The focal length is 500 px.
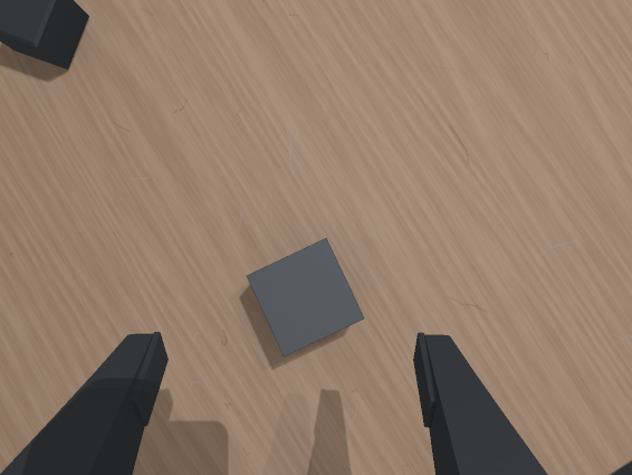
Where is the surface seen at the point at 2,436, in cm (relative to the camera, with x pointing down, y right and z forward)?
(10.0, -15.8, 25.5)

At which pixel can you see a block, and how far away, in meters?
[305, 297], 0.215 meters

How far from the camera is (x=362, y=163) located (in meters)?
0.255

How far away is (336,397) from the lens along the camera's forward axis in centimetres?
25.1

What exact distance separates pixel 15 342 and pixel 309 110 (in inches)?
7.56

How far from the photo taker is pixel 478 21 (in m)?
0.256

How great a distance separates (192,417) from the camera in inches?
9.94

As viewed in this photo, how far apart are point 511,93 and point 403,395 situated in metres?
0.164

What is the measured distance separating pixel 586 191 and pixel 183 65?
8.60 inches

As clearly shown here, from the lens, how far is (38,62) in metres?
0.262

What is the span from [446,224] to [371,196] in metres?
0.041

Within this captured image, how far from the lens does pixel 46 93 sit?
10.30 inches

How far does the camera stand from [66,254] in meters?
0.258

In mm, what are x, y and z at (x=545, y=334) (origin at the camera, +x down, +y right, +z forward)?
(49, 116, 249)

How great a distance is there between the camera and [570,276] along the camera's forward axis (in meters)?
0.249
